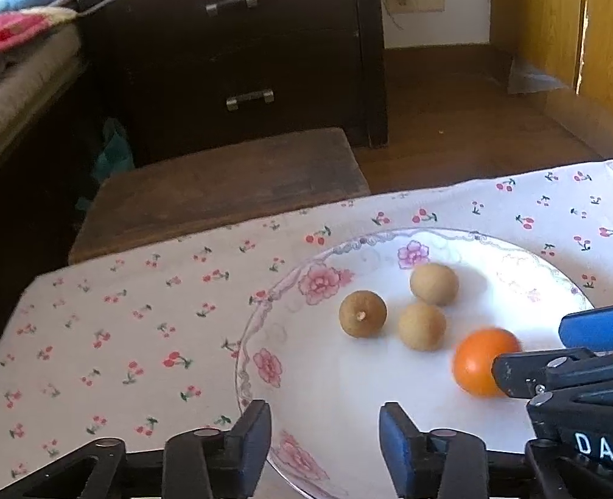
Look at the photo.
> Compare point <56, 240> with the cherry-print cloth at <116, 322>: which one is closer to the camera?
The closer one is the cherry-print cloth at <116, 322>.
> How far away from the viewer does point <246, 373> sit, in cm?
Maybe 20.7 centimeters.
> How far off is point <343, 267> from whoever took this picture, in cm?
The depth is 27.1 centimeters.
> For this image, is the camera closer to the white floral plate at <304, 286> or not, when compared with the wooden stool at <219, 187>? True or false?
True.
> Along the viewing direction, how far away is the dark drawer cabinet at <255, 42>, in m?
That's 0.798 meters.
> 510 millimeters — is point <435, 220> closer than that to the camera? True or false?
True.
